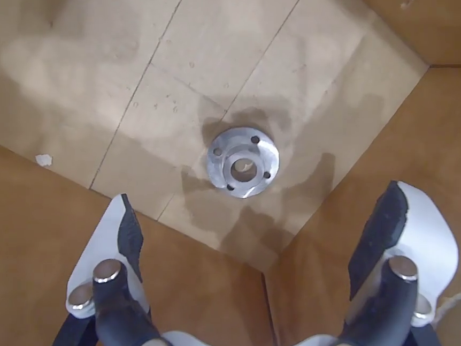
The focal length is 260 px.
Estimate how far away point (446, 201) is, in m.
0.123
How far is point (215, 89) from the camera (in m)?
0.178
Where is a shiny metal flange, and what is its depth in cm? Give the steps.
Location: (242, 163)
Edges: (207, 163), (278, 163)
Apparent span = 278 - 207 = 71 px
Actual span ≈ 5.4 cm
Depth = focal length * actual span / apparent span = 260 * 5.4 / 71 = 19.8 cm
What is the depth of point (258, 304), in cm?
20.8
